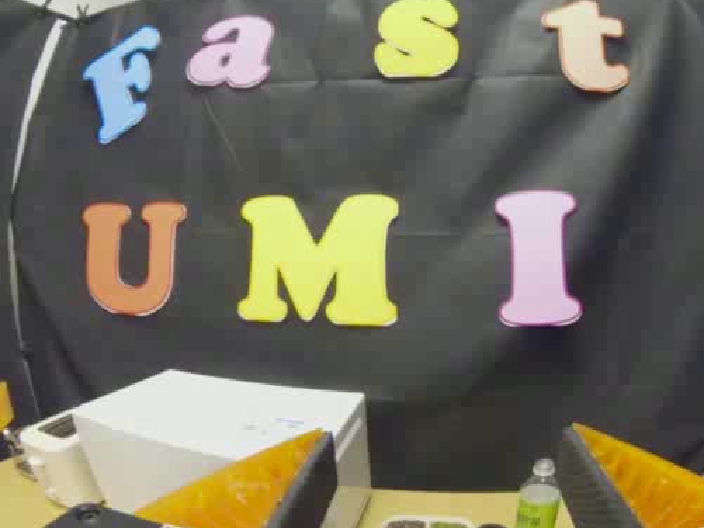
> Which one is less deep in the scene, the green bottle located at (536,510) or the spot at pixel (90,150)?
the green bottle located at (536,510)
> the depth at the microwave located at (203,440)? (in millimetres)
568 mm
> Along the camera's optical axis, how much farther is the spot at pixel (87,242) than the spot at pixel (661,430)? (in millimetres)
342 mm
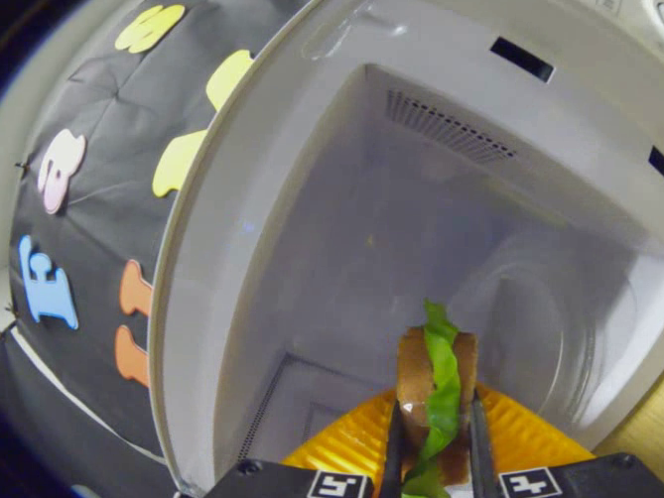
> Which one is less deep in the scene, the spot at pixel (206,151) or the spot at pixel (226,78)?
the spot at pixel (206,151)
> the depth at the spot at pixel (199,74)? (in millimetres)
563 mm
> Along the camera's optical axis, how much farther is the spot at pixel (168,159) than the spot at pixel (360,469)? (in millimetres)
501 mm
